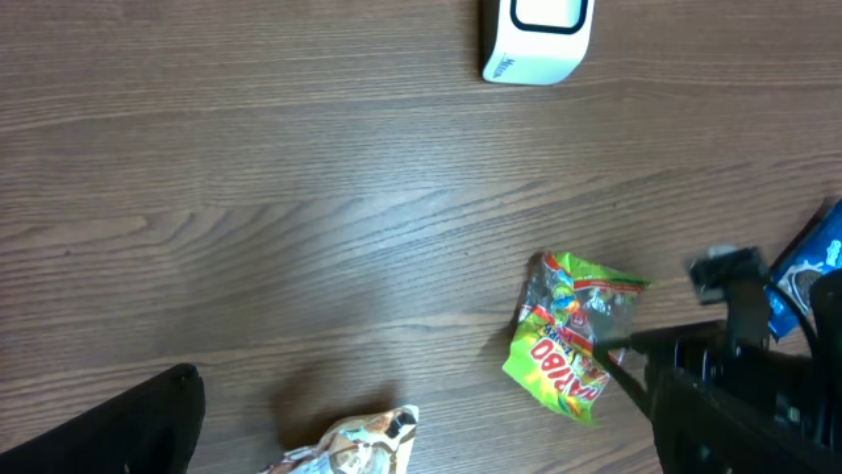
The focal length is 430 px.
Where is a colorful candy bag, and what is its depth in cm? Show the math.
Pixel: (576, 310)
Opposite edges: (539, 401), (596, 265)
Size in pixels = sqrt((596 - 539)**2 + (401 - 265)**2) = 147 px
Actual size ~ 14.9 cm
Distance from the camera = focal length * actual size / size in pixels = 430 * 14.9 / 147 = 43.6 cm
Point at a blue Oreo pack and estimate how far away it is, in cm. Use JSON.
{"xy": [813, 258], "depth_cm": 47.8}
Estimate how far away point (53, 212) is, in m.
0.356
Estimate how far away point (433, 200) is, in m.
0.419
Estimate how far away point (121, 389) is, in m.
0.360
